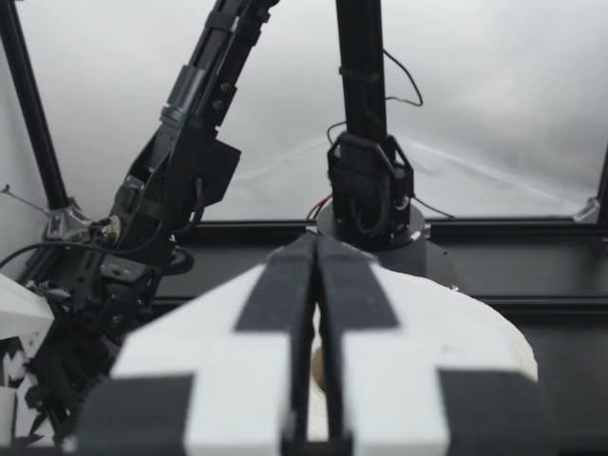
farther from viewpoint the spot at pixel 503,183 vs the spot at pixel 173,32	The spot at pixel 503,183
depth at the spot at pixel 88,157	70.5 cm
the spot at pixel 184,46 depth estimate	64.3 cm
the spot at pixel 177,38 depth value	63.9 cm
the spot at pixel 237,259 depth estimate	66.1 cm
